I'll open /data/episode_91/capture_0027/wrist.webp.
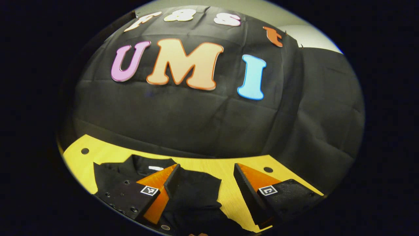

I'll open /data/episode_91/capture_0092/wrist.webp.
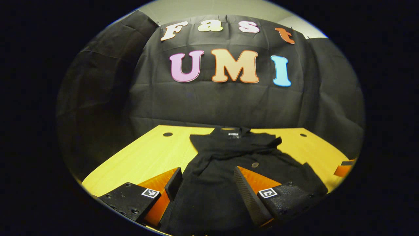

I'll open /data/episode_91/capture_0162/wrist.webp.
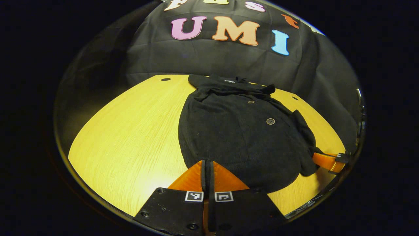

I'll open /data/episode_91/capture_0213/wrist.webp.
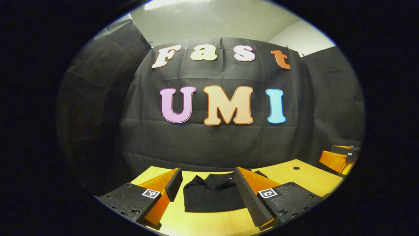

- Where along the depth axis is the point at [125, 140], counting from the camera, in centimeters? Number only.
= 63.1
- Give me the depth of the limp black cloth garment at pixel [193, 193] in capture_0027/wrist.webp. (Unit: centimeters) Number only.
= 22.0
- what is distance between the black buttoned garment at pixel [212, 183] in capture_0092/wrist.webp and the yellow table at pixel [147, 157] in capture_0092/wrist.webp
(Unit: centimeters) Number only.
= 23.1
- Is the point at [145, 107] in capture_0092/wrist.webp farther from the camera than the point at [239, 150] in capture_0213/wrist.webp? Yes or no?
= Yes
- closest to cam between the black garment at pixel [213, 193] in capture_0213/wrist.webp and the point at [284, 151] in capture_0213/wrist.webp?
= black garment at pixel [213, 193] in capture_0213/wrist.webp
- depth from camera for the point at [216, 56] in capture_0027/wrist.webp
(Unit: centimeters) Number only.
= 40.3
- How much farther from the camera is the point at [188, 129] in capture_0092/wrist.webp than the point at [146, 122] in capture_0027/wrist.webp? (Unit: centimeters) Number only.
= 14.1
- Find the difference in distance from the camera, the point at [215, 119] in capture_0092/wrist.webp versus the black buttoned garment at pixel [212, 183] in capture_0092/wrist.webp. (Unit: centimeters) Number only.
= 53.0
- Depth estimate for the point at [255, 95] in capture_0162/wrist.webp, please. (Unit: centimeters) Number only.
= 34.7
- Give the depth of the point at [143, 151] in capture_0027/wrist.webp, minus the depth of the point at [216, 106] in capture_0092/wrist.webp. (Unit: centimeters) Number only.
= -24.6
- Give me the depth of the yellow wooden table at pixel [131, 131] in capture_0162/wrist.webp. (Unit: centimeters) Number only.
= 17.2
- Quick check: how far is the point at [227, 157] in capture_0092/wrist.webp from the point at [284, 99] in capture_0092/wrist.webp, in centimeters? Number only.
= 62.2
